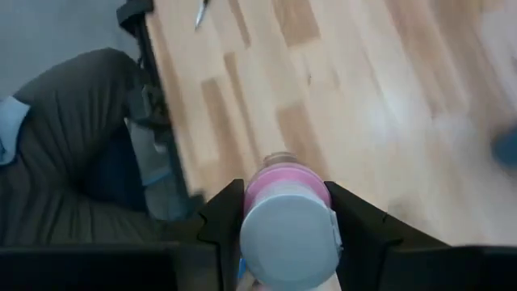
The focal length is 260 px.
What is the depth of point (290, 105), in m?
0.342
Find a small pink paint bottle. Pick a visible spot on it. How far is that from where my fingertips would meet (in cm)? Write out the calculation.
Where the fingertips would meet: at (283, 190), depth ≈ 10.9 cm
Small pink paint bottle: at (288, 217), depth ≈ 7.6 cm
Forward = object depth − fingertip depth = 7.6 − 10.9 = -3.3 cm
Right of the fingertips ≈ -0.2 cm
Down from the fingertips ≈ 0.2 cm
Distance = √(forward² + right² + down²) = √((-3.3)² + (-0.2)² + 0.2²) = 3.3 cm
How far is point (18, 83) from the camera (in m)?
1.443
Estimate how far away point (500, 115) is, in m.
0.296
